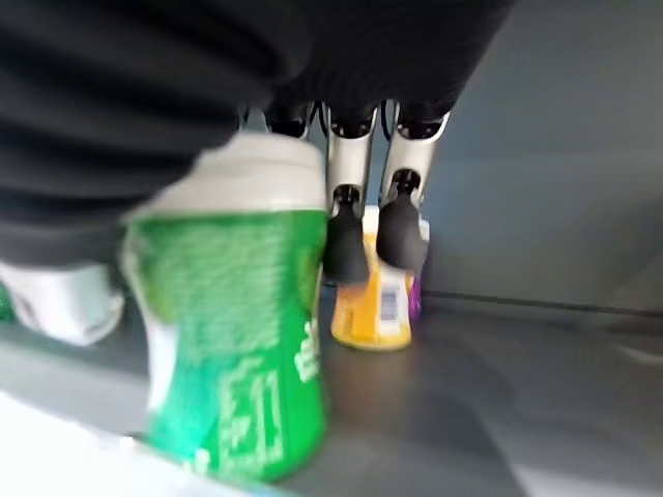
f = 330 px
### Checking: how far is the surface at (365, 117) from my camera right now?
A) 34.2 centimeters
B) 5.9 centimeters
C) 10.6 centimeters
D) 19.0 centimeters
C) 10.6 centimeters

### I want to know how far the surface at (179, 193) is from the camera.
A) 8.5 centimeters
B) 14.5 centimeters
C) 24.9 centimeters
A) 8.5 centimeters

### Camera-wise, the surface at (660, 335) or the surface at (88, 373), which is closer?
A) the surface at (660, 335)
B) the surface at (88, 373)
B) the surface at (88, 373)

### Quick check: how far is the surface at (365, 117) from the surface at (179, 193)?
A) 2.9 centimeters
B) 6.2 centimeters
B) 6.2 centimeters

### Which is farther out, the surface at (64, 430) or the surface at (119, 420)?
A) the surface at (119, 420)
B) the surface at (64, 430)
A) the surface at (119, 420)

